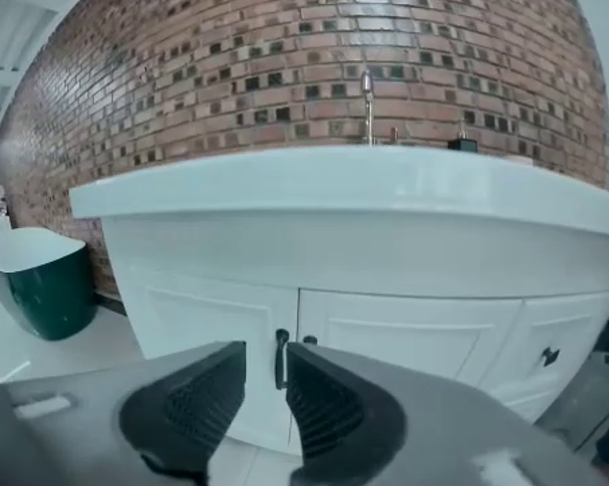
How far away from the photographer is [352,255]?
0.681ft

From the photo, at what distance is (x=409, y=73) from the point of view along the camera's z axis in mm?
502

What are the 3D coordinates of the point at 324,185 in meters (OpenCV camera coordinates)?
(0.016, -0.042, 0.150)

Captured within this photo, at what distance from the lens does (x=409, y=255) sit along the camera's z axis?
0.20m

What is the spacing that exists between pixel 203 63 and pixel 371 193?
0.83m

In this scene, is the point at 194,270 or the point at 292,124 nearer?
the point at 194,270

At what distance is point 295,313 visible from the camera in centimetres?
24.4

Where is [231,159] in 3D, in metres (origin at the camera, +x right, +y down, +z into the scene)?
(-0.058, -0.069, 0.151)

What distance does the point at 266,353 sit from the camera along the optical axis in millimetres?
273

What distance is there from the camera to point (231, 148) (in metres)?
0.63

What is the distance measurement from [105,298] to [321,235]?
159.0cm

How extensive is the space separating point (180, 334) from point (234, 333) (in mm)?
114

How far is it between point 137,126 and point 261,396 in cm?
106.3

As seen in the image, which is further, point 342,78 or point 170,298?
point 342,78

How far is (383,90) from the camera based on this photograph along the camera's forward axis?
1.742 feet

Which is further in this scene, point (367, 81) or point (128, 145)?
point (128, 145)

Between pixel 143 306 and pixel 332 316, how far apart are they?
0.33 m

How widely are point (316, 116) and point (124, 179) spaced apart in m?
0.57

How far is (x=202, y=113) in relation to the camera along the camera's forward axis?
0.59 metres

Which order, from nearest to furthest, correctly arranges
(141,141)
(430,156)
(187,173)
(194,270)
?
(430,156)
(187,173)
(194,270)
(141,141)

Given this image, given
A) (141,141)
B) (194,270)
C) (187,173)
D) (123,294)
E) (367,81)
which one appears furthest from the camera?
(141,141)

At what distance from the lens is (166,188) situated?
0.16 m

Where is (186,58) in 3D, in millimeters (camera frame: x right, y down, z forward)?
(-416, -717, 525)
